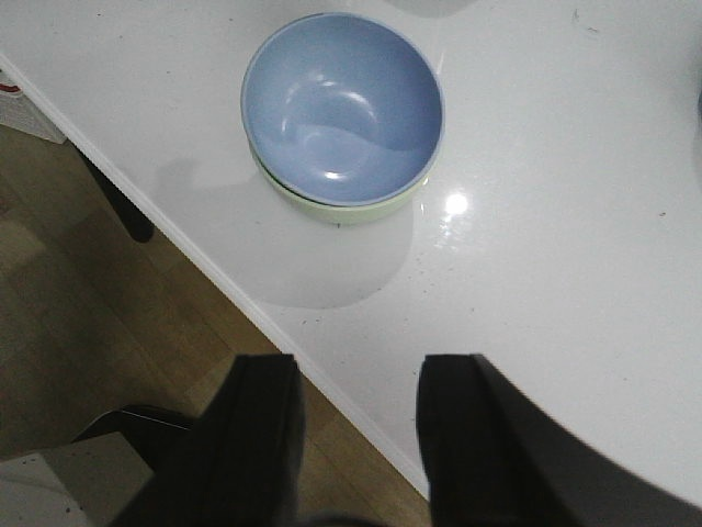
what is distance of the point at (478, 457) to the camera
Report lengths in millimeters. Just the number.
84

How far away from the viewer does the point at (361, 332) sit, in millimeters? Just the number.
363

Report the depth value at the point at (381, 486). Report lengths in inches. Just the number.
41

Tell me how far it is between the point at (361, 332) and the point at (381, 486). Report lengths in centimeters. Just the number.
78

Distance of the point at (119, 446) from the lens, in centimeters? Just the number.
84

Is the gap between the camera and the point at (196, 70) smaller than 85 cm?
yes

